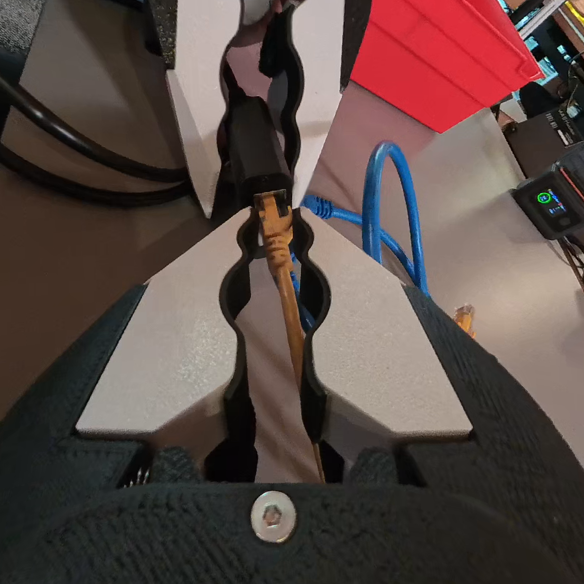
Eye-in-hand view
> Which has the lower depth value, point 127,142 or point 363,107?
point 127,142
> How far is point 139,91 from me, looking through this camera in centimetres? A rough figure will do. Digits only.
19
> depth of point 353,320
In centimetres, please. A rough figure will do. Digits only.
9
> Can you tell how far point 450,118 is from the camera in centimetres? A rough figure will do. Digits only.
39
